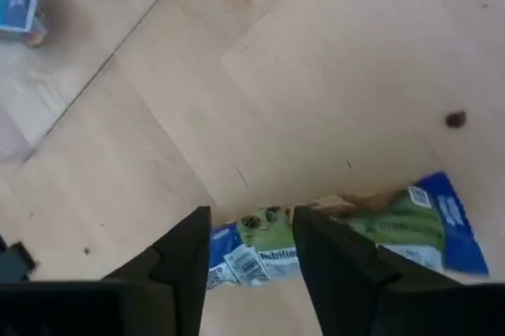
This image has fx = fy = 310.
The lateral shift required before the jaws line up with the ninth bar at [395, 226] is 0.052 meters right.
